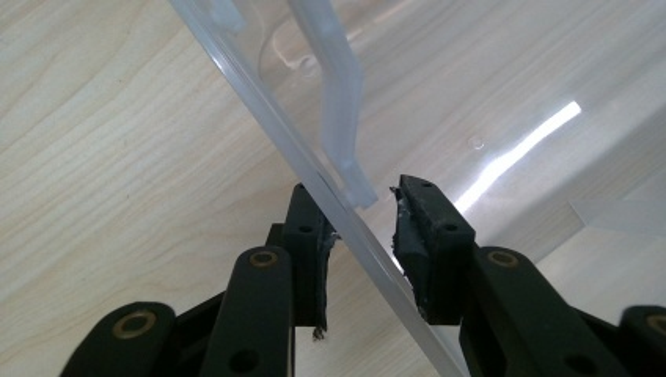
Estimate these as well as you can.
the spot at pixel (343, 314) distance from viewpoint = 0.171 meters
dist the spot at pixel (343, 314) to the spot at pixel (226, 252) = 0.066 meters
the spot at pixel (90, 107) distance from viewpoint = 0.172 meters
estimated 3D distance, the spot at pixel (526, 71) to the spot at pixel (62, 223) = 0.250 meters
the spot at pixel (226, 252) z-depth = 0.171 meters
